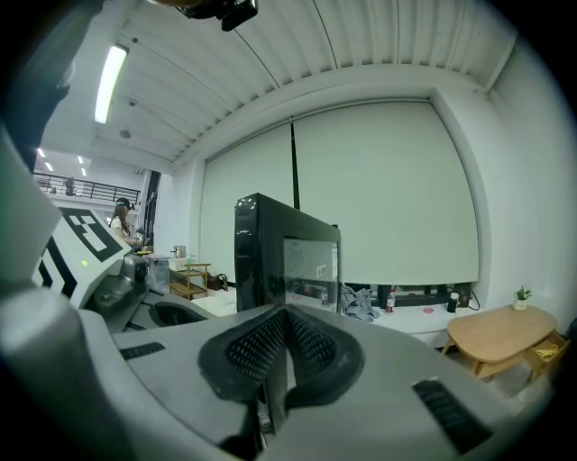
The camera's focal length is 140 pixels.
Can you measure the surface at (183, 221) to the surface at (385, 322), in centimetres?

294.1

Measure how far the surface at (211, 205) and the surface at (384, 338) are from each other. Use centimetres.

235.0

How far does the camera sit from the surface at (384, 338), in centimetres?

5.3

